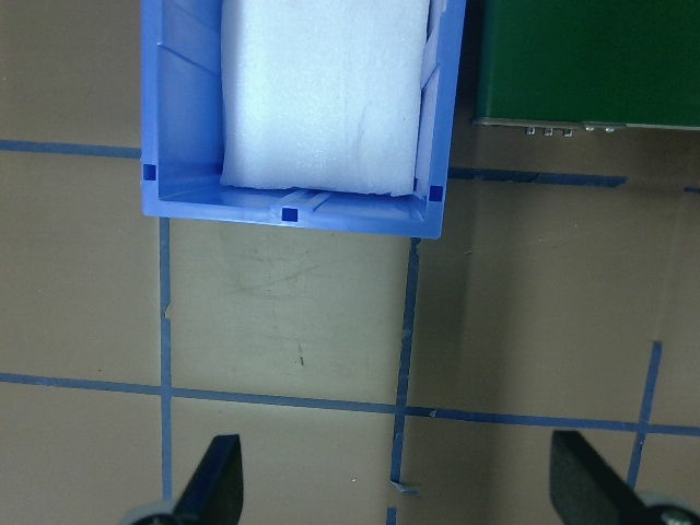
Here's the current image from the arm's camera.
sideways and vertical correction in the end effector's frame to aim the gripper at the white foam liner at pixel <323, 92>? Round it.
4cm left, then 17cm up
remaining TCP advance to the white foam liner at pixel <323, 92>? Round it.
28cm
